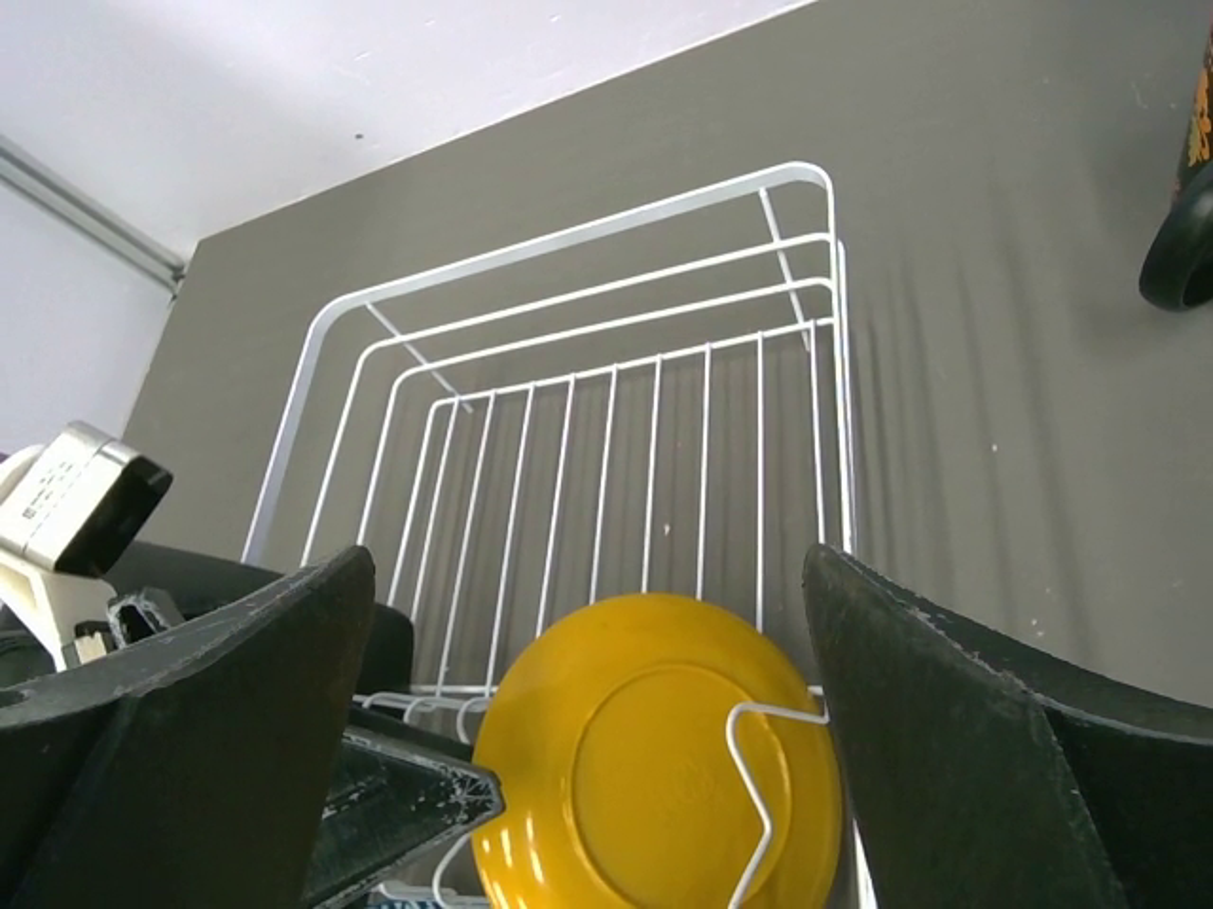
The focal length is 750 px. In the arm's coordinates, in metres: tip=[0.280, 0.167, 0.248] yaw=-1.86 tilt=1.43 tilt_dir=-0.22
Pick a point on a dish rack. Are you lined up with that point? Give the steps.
Dish rack: at (571, 417)
Going straight down, the gripper lands at: (807, 725)
Error right in the picture ≈ -0.131 m
Error up in the picture ≈ 0.208 m
Picture right, in the arm's axes = (cos(yaw), sin(yaw)) = (cos(-1.86), sin(-1.86)) = (-0.285, -0.958)
Picture up, in the arm's axes = (-sin(yaw), cos(yaw)) = (0.958, -0.285)
Move = error right × picture right + error up × picture up = -0.131 × (-0.285, -0.958) + 0.208 × (0.958, -0.285) = (0.237, 0.066) m
New position = tip + move = (0.280, 0.167) + (0.237, 0.066) = (0.517, 0.233) m
Length of the move = √(0.237² + 0.066²) = 0.246 m
Lined up (within 0.02 m)? 0.246 ≥ 0.02, so no
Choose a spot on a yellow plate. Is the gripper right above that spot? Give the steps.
Yellow plate: at (630, 809)
Going straight down, the gripper lands at: (807, 725)
Error right in the picture ≈ -0.054 m
Error up in the picture ≈ -0.032 m
Picture right, in the arm's axes = (cos(yaw), sin(yaw)) = (cos(-1.86), sin(-1.86)) = (-0.285, -0.958)
Picture up, in the arm's axes = (-sin(yaw), cos(yaw)) = (0.958, -0.285)
Move = error right × picture right + error up × picture up = -0.054 × (-0.285, -0.958) + (-0.032) × (0.958, -0.285) = (-0.015, 0.061) m
New position = tip + move = (0.280, 0.167) + (-0.015, 0.061) = (0.265, 0.228) m
Length of the move = √((-0.015)² + 0.061²) = 0.063 m
Lined up (within 0.02 m)? 0.063 ≥ 0.02, so no
